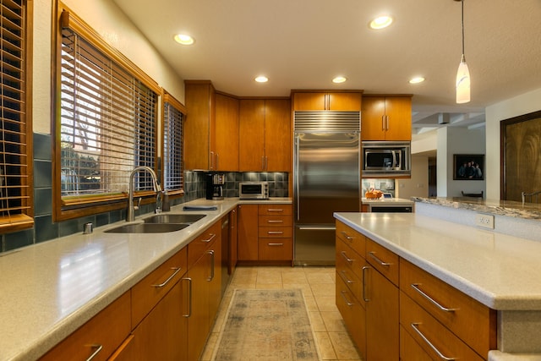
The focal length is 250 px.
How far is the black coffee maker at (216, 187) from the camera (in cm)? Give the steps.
Edges: (215, 172), (215, 199)
Actual span ≈ 39.1 cm
Span in pixels = 199 - 172 = 27 px
Depth = focal length · actual span / span in pixels = 250 · 39.1 / 27 = 362.0 cm
